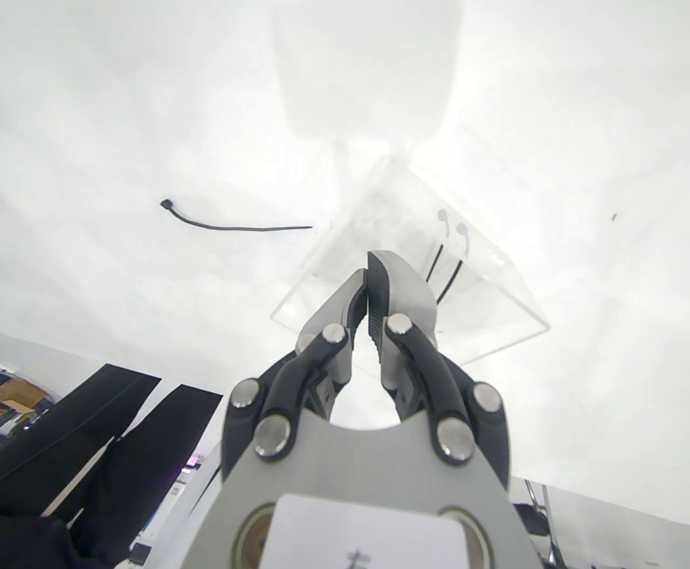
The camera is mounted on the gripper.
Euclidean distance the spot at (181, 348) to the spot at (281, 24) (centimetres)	29.4
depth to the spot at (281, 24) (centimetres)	9.0
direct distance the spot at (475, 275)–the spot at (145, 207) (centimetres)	20.8
